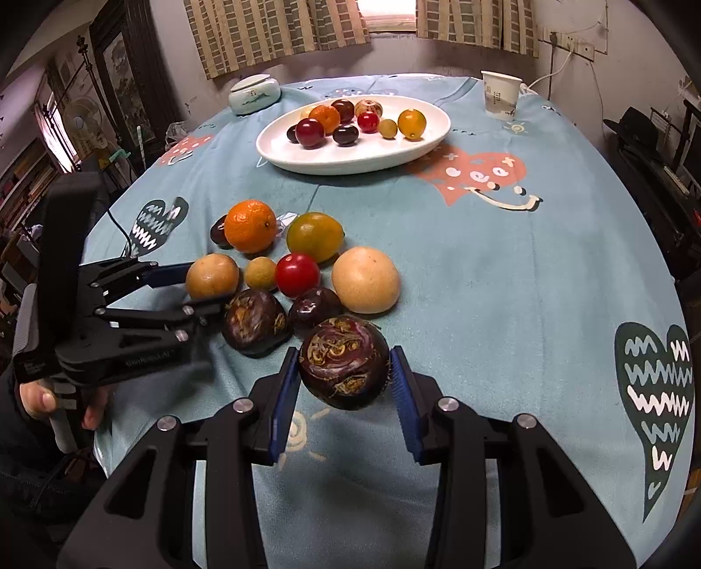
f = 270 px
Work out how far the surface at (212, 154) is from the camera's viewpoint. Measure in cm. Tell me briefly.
38.3 centimetres.
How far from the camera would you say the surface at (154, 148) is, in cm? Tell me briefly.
Approximately 123.6 centimetres.
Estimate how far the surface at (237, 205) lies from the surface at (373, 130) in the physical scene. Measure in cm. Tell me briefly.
It comes to 22.3 centimetres.
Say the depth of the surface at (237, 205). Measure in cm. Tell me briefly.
It's roughly 21.0 centimetres from the lens.
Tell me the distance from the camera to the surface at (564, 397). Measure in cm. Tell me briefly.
The surface at (564, 397) sits about 11.2 centimetres away.
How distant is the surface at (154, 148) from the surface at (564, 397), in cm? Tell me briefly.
About 201.3 centimetres apart.
